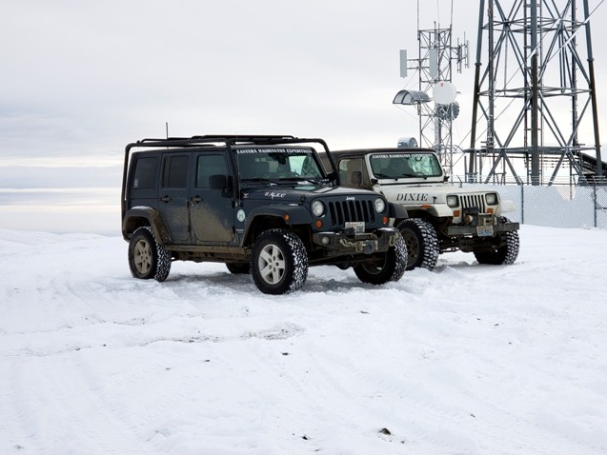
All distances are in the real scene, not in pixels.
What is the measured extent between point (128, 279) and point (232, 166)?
300 cm

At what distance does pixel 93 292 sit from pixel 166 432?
24.4 feet

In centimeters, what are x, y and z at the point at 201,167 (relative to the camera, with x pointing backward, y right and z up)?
(-1338, -148, 88)

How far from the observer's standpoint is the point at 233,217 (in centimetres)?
1266

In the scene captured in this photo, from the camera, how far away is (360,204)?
40.7 feet

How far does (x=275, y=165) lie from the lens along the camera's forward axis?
13.1 meters

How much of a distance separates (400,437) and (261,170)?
7.76 m

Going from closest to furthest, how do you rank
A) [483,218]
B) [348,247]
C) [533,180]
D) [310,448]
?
1. [310,448]
2. [348,247]
3. [483,218]
4. [533,180]

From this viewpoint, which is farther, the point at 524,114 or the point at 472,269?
the point at 524,114

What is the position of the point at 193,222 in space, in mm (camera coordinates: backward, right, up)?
(-13406, -1598, 77)

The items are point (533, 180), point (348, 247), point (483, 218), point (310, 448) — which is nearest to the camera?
point (310, 448)

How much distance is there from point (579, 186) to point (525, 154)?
6.43 metres

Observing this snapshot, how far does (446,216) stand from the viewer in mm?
14826

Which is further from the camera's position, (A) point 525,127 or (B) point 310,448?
(A) point 525,127

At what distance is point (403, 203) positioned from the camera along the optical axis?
15.2 metres

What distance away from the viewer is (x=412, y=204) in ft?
49.4

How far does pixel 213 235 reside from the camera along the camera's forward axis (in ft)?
43.0

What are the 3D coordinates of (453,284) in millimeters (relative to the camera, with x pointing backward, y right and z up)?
(-12907, 2113, -801)

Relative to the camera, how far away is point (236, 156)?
42.1 ft

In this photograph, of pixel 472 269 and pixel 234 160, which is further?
pixel 472 269

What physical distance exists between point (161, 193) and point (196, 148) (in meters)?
1.03

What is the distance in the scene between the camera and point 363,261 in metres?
12.6

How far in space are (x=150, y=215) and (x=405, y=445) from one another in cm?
907
